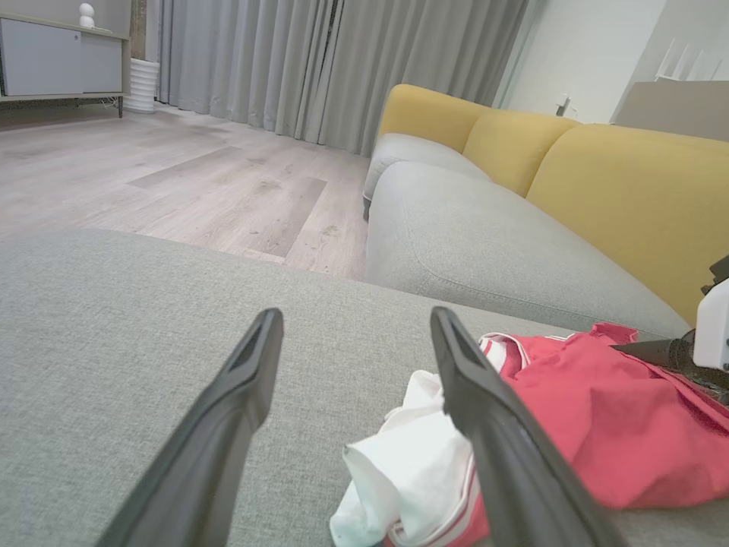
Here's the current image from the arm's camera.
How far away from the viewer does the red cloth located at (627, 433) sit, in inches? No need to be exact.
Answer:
The red cloth located at (627, 433) sits about 9 in away.
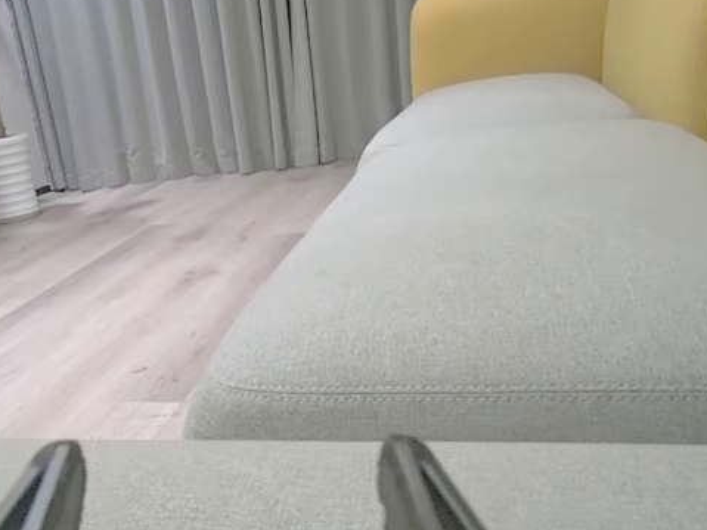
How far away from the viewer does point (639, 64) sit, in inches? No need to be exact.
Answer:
Point (639, 64) sits about 76 in away.
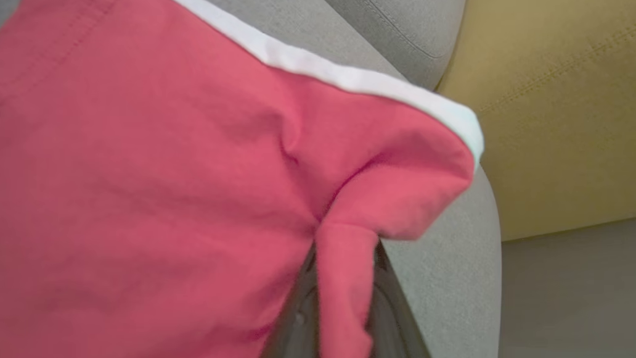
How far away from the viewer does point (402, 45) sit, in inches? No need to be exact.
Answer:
Point (402, 45) sits about 17 in away.
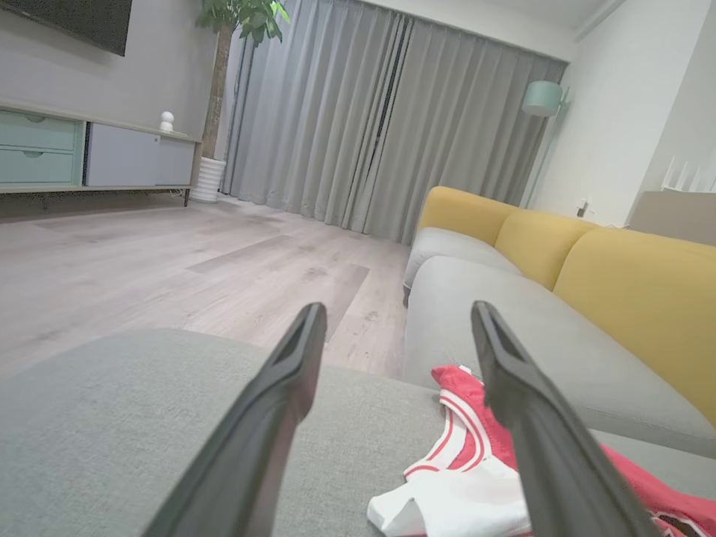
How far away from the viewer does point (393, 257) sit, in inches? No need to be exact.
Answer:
Point (393, 257) sits about 114 in away.
